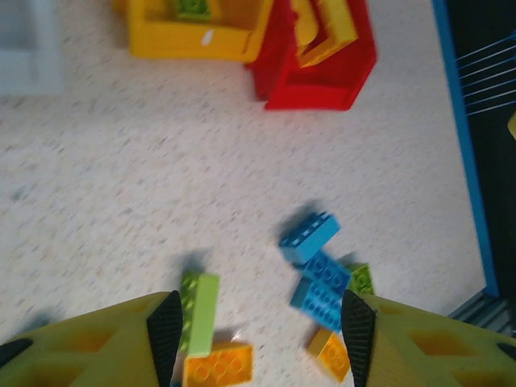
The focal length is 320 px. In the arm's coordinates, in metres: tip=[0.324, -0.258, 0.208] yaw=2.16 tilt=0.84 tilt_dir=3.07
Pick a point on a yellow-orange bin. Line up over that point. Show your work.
Yellow-orange bin: at (231, 34)
Going straight down, the gripper lands at: (127, 265)
Gap right in the picture ≈ 0.062 m
Gap up in the picture ≈ 0.198 m
Picture right, in the arm's axes = (cos(yaw), sin(yaw)) = (cos(2.16), sin(2.16)) = (-0.556, 0.831)
Picture up, in the arm's axes = (-sin(yaw), cos(yaw)) = (-0.831, -0.556)
Move = gap right × picture right + gap up × picture up = 0.062 × (-0.556, 0.831) + 0.198 × (-0.831, -0.556) = (-0.199, -0.059) m
Target = tip + move = (0.324, -0.258) + (-0.199, -0.059) = (0.125, -0.317) m
Distance to move = √((-0.199)² + (-0.059)²) = 0.208 m
Already lined up (within 0.02 m)? 0.208 ≥ 0.02, so no
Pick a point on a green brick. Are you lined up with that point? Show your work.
Green brick: at (199, 288)
Going straight down, the gripper lands at: (127, 265)
Gap right in the picture ≈ 0.049 m
Gap up in the picture ≈ -0.018 m
Picture right, in the arm's axes = (cos(yaw), sin(yaw)) = (cos(2.16), sin(2.16)) = (-0.556, 0.831)
Picture up, in the arm's axes = (-sin(yaw), cos(yaw)) = (-0.831, -0.556)
Move = gap right × picture right + gap up × picture up = 0.049 × (-0.556, 0.831) + (-0.018) × (-0.831, -0.556) = (-0.012, 0.051) m
Target = tip + move = (0.324, -0.258) + (-0.012, 0.051) = (0.312, -0.207) m
Distance to move = √((-0.012)² + 0.051²) = 0.052 m
Lined up (within 0.02 m)? 0.052 ≥ 0.02, so no
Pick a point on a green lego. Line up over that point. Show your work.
Green lego: at (194, 14)
Going straight down, the gripper lands at: (127, 265)
Gap right in the picture ≈ 0.034 m
Gap up in the picture ≈ 0.219 m
Picture right, in the arm's axes = (cos(yaw), sin(yaw)) = (cos(2.16), sin(2.16)) = (-0.556, 0.831)
Picture up, in the arm's axes = (-sin(yaw), cos(yaw)) = (-0.831, -0.556)
Move = gap right × picture right + gap up × picture up = 0.034 × (-0.556, 0.831) + 0.219 × (-0.831, -0.556) = (-0.201, -0.094) m
Target = tip + move = (0.324, -0.258) + (-0.201, -0.094) = (0.123, -0.352) m
Distance to move = √((-0.201)² + (-0.094)²) = 0.222 m
Already lined up (within 0.02 m)? 0.222 ≥ 0.02, so no
